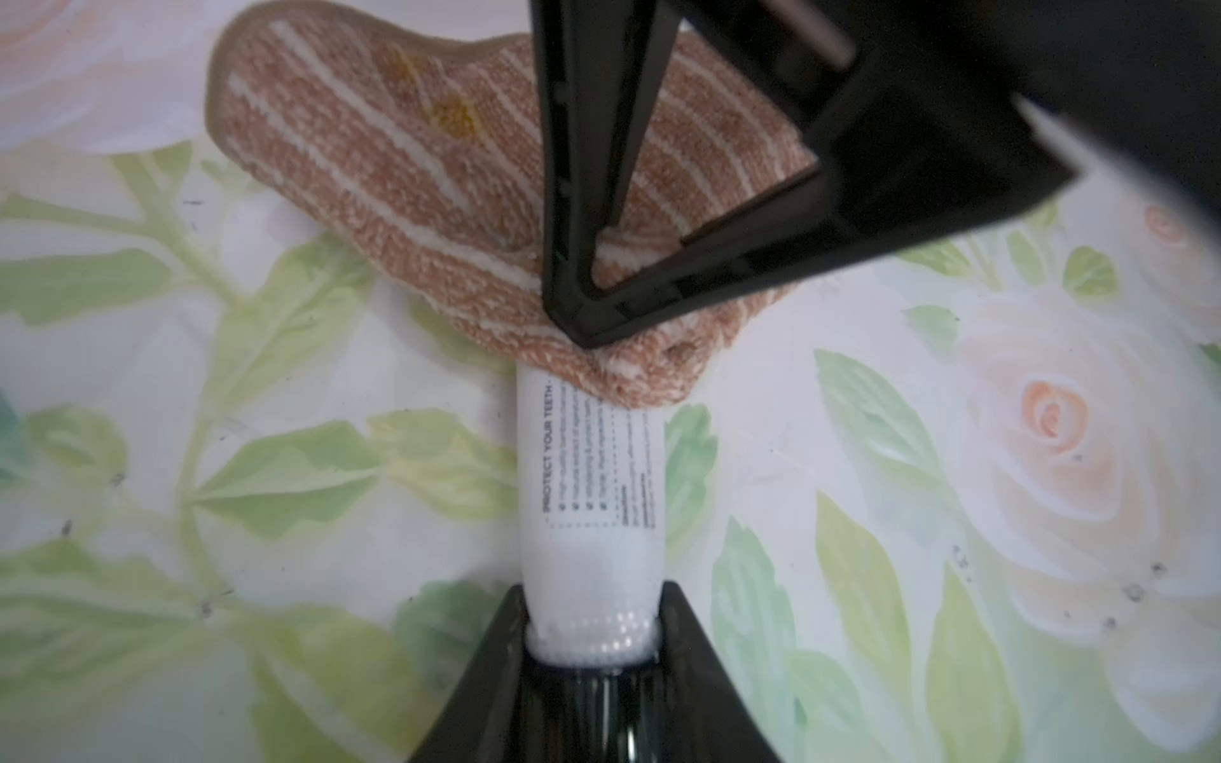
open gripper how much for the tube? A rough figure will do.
3 cm.

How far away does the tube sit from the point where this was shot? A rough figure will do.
10 cm.

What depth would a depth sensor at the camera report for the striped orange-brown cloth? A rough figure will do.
9 cm.

